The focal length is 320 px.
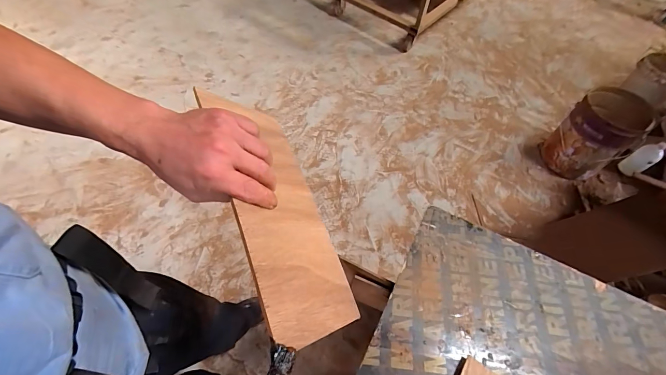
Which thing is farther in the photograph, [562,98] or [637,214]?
[562,98]

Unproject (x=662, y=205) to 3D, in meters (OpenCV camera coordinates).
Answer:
(1.225, 0.068, 1.176)

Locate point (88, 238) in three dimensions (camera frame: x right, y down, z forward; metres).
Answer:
(-0.258, 0.054, 0.334)

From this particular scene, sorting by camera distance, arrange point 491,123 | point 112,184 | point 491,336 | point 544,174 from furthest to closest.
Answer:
point 491,123
point 544,174
point 112,184
point 491,336

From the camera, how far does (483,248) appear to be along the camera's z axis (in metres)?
0.538

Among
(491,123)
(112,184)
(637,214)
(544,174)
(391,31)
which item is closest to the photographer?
(637,214)

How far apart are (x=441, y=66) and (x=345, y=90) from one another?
0.709 metres

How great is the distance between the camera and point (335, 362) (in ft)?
3.626

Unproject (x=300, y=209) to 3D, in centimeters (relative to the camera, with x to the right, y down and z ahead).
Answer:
(-4.0, 2.7, 39.0)

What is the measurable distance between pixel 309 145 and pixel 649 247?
1458 mm

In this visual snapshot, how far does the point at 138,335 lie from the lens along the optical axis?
0.412 metres

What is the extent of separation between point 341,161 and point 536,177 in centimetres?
98.7

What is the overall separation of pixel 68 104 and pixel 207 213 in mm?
1160

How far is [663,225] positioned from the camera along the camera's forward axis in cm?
117.0

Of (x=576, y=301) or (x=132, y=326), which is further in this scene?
(x=576, y=301)

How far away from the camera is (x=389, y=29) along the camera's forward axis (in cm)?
214.3

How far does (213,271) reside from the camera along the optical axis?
1.253 metres

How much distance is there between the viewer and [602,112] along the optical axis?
144.8 centimetres

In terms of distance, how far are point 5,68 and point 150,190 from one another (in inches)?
49.53

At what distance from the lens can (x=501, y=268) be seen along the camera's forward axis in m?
0.519

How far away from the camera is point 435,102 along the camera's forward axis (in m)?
1.862

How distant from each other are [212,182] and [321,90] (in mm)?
1666
